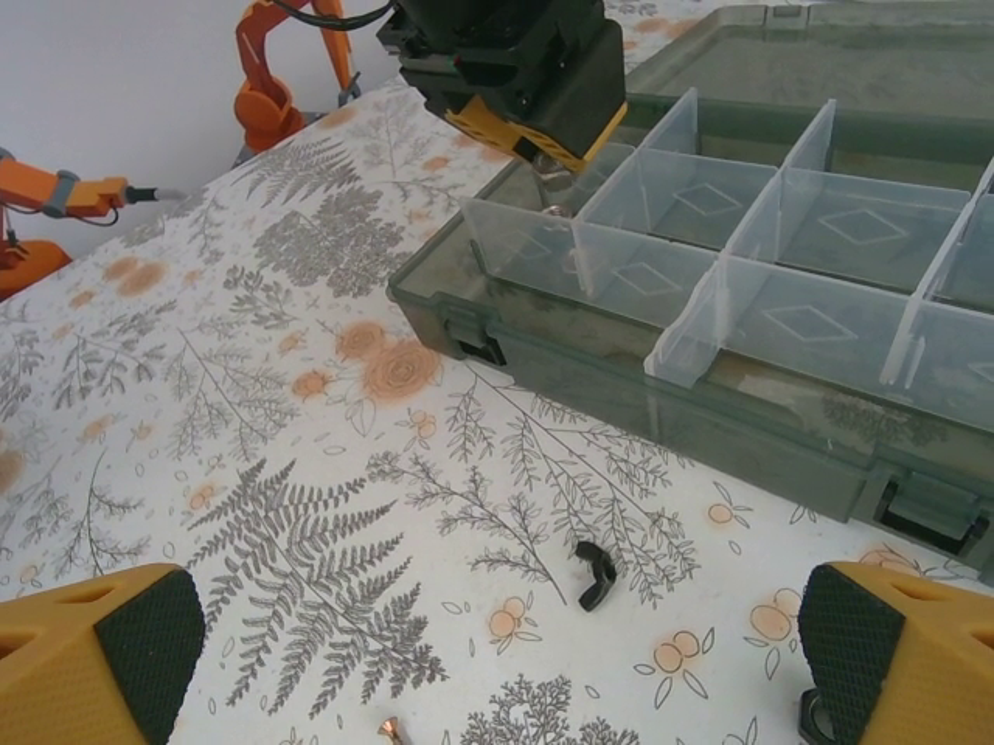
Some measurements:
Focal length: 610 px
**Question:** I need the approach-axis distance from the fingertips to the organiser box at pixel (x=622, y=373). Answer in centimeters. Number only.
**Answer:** 14.3

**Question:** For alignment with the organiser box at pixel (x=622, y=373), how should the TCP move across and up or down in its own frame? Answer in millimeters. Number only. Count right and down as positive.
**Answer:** [47, 34]

